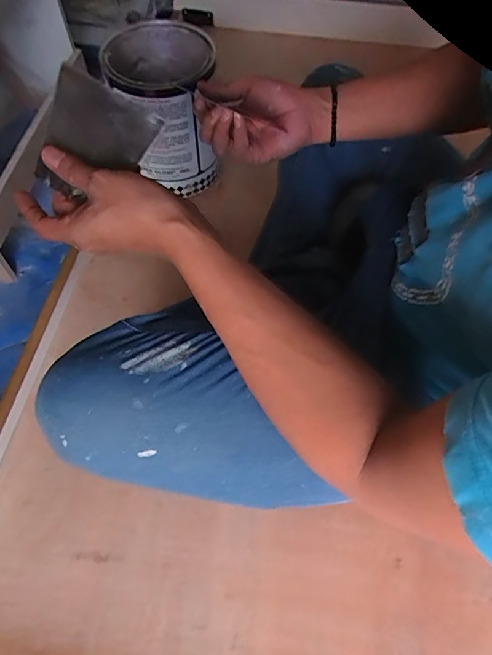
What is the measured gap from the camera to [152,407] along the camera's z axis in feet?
1.10

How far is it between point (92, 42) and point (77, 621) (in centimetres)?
147.1

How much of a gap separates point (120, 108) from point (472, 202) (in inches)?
11.05

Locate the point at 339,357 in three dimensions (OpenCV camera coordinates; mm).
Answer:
(69, 22, 322)

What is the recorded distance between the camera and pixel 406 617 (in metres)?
0.47

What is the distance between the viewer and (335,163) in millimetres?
598

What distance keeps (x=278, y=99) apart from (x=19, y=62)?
848mm

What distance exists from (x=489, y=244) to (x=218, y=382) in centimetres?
21.3

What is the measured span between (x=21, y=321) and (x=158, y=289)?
548mm

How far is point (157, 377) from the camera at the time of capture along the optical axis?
34.4 centimetres

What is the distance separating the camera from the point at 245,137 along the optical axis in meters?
0.49

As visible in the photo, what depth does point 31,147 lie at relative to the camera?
1.08 metres

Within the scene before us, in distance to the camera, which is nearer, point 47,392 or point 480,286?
point 480,286

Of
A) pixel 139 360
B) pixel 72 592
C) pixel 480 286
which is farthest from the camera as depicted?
pixel 72 592

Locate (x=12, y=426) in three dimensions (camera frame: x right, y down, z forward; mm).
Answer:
(-290, 123, 546)

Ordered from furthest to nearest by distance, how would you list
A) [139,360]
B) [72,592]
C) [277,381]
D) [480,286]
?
1. [72,592]
2. [139,360]
3. [277,381]
4. [480,286]

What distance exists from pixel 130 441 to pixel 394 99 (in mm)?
454

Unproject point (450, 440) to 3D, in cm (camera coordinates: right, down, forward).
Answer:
(10.2, 5.6, 21.8)

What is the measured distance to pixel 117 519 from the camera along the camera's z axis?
1.686ft

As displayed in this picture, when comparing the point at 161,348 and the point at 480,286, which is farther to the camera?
the point at 161,348

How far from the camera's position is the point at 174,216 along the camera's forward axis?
1.093ft

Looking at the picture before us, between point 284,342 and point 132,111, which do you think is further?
point 132,111

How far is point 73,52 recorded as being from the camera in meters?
1.19
